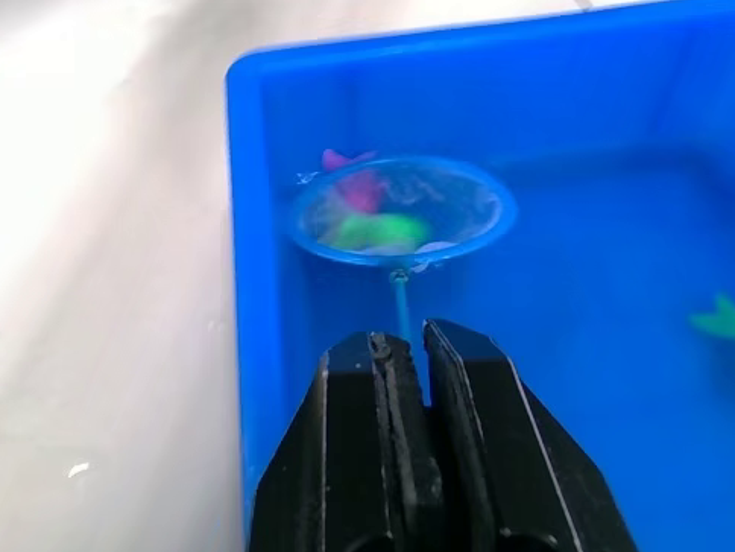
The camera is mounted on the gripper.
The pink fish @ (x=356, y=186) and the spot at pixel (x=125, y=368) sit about 11 cm from each other.
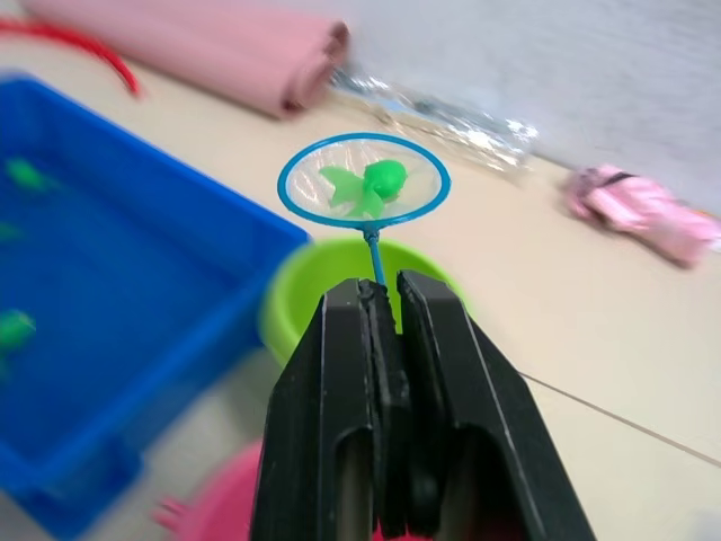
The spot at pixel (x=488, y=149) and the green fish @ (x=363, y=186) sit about 48 cm from each other.
